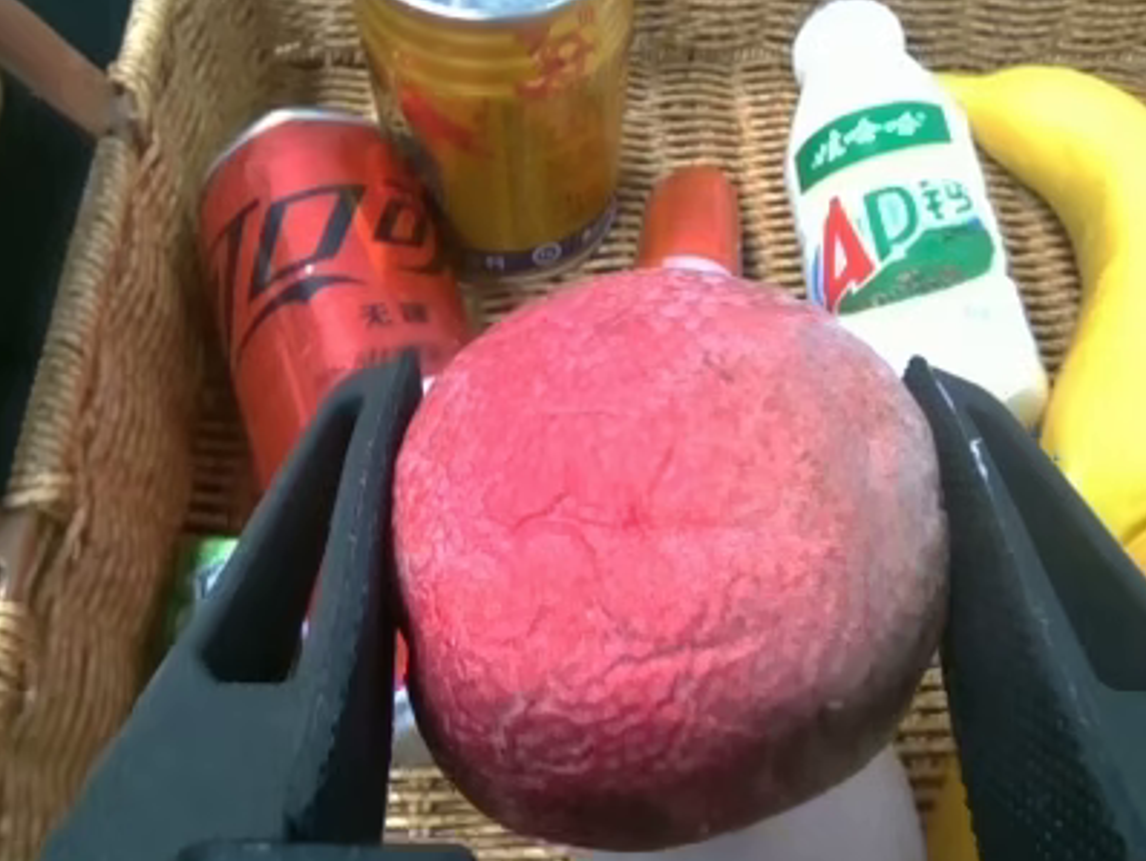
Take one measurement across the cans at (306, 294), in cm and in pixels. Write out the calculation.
True span ≈ 5.6 cm
Opposite edges: (214, 315), (450, 262)
Apparent span = √((450 − 214)² + (315 − 262)²) = 242 px
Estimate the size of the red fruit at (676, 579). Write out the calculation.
True span ≈ 6.2 cm
Opposite edges: (630, 272), (714, 830)
Apparent span = √((714 − 630)² + (830 − 272)²) = 564 px
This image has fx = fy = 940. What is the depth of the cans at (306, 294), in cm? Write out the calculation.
Distance from the camera = focal length × true span / apparent span = 940 × 5.6 / 242 = 21.8 cm
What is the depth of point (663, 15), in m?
0.312
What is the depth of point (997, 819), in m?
0.098
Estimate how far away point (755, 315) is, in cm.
10.8
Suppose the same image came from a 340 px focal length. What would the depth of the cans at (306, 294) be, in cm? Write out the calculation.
Distance from the camera = focal length × true span / apparent span = 340 × 5.6 / 242 = 7.9 cm
